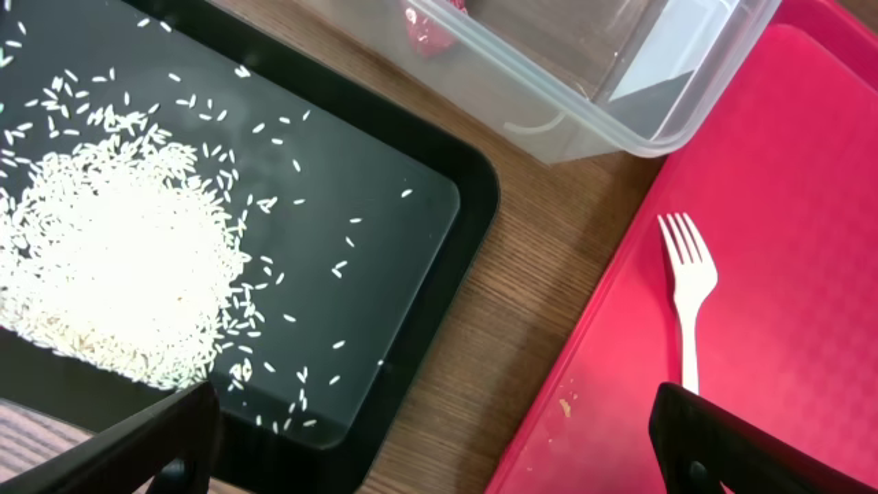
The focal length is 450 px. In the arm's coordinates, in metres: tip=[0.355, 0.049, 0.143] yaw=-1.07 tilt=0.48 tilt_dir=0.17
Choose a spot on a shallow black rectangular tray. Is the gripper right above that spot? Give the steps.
Shallow black rectangular tray: pixel (272, 464)
Going straight down, the gripper lands at: (390, 308)
Error right in the picture ≈ -0.058 m
Error up in the picture ≈ -0.075 m
Picture right, in the arm's axes = (cos(yaw), sin(yaw)) = (cos(-1.07), sin(-1.07)) = (0.480, -0.877)
Picture up, in the arm's axes = (-sin(yaw), cos(yaw)) = (0.877, 0.480)
Move = error right × picture right + error up × picture up = -0.058 × (0.480, -0.877) + (-0.075) × (0.877, 0.480) = (-0.094, 0.015) m
Goal = tip + move = (0.355, 0.049) + (-0.094, 0.015) = (0.261, 0.064) m
Distance to move = √((-0.094)² + 0.015²) = 0.095 m
Lined up (within 0.02 m)? 0.095 ≥ 0.02, so no
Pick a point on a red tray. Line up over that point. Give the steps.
Red tray: pixel (770, 179)
Going straight down, the gripper lands at: (390, 308)
Error right in the picture ≈ 0.244 m
Error up in the picture ≈ 0.081 m
Picture right, in the arm's axes = (cos(yaw), sin(yaw)) = (cos(-1.07), sin(-1.07)) = (0.480, -0.877)
Picture up, in the arm's axes = (-sin(yaw), cos(yaw)) = (0.877, 0.480)
Move = error right × picture right + error up × picture up = 0.244 × (0.480, -0.877) + 0.081 × (0.877, 0.480) = (0.188, -0.175) m
Goal = tip + move = (0.355, 0.049) + (0.188, -0.175) = (0.543, -0.126) m
Distance to move = √(0.188² + (-0.175)²) = 0.257 m
Lined up already (within 0.02 m)? 0.257 ≥ 0.02, so no
